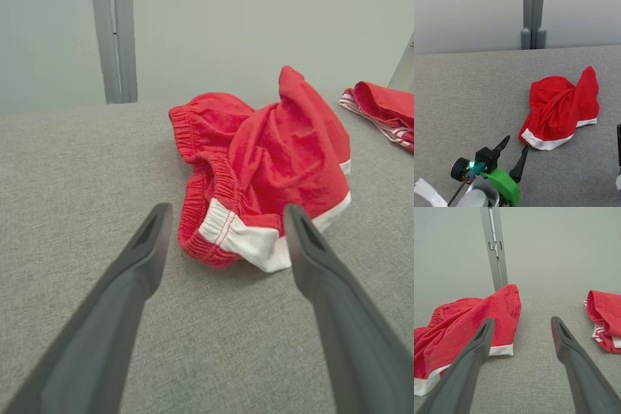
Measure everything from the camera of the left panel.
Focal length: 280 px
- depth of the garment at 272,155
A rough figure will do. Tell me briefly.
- 216 millimetres from the camera.
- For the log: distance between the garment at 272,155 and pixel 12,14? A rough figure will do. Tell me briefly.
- My estimate is 585 millimetres.
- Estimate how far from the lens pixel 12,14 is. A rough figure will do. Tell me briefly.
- It's roughly 496 millimetres from the lens.
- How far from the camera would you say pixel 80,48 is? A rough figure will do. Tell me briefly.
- Roughly 575 millimetres from the viewpoint.
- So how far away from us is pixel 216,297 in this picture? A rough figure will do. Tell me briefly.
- About 183 millimetres.
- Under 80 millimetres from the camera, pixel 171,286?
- No
